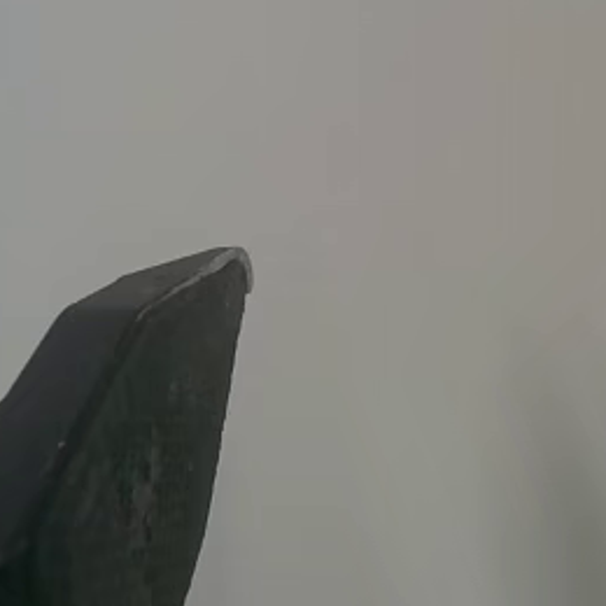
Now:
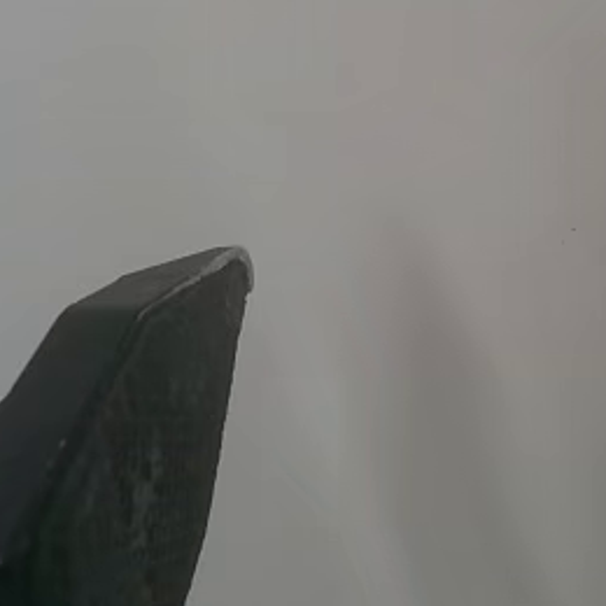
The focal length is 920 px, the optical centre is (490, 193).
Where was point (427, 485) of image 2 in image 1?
out of view
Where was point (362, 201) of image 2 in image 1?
out of view
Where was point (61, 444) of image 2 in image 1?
on the gripper
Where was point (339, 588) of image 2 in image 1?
out of view
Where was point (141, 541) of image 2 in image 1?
on the gripper
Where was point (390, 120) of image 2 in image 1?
out of view
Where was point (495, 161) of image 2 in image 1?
out of view
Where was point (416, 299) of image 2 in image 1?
out of view
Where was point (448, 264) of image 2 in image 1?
out of view
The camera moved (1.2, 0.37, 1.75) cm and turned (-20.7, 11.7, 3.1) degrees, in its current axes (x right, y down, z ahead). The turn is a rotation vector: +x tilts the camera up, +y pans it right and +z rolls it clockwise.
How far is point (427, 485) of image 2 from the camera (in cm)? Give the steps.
In image 1: out of view, so can't triangulate
Estimated depth ~ 14.3 cm
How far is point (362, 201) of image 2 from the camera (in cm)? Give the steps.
In image 1: out of view, so can't triangulate
Estimated depth ~ 15.6 cm
